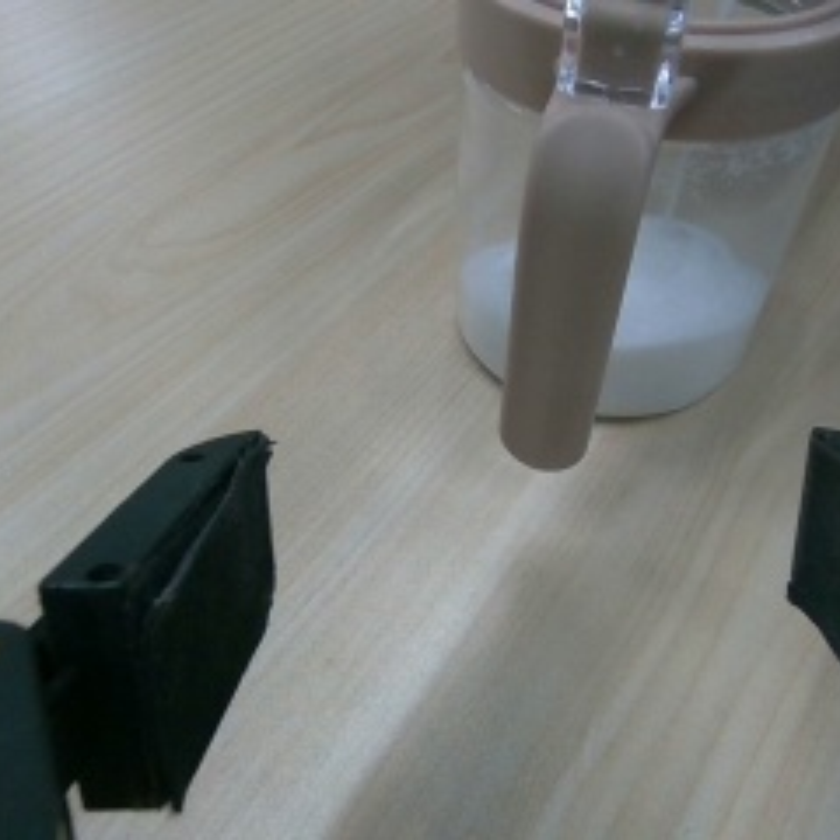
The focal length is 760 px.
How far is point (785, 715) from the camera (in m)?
0.14
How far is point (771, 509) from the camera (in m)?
0.18
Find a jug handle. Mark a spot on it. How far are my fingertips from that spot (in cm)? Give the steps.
Where the fingertips would meet: pixel (541, 471), depth: about 11.4 cm
Jug handle: pixel (596, 134), depth: about 11.0 cm
Forward = object depth - fingertip depth = 11.0 - 11.4 = -0.4 cm
Right of the fingertips: about 0.8 cm
Down from the fingertips: about -4.9 cm
Distance = sqrt(forward^2 + right^2 + down^2) = sqrt((-0.4)^2 + 0.8^2 + (-4.9)^2) = 5.0 cm
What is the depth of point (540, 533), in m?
0.17
